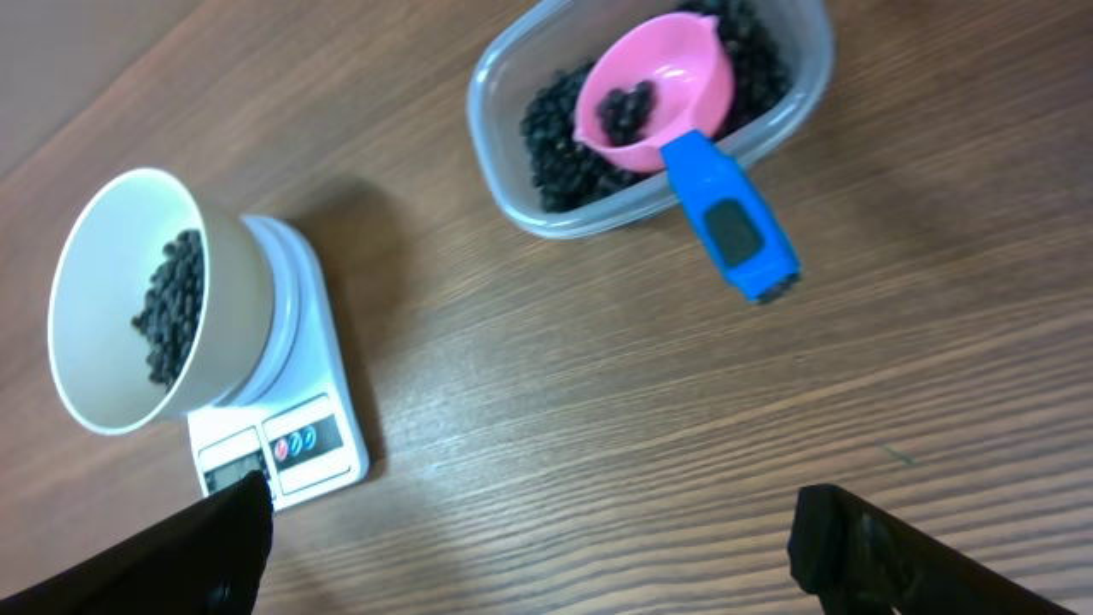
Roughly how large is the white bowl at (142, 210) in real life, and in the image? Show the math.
True size ≈ 15.9 cm
Opposite edges: (96, 432), (209, 206)
Size in the image = √((209 - 96)² + (432 - 206)²) = 253 px
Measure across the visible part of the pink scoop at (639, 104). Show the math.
True size ≈ 7.5 cm
Opposite edges: (583, 142), (723, 48)
Size in the image = √((723 - 583)² + (142 - 48)²) = 169 px
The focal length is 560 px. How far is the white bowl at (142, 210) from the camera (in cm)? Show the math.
Depth = focal length × true size / size in the image = 560 × 15.9 / 253 = 35.2 cm
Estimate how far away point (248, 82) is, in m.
0.478
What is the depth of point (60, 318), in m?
0.380
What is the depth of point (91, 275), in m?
0.391
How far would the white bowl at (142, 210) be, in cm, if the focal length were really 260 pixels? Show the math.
Depth = focal length × true size / size in the image = 260 × 15.9 / 253 = 16.3 cm
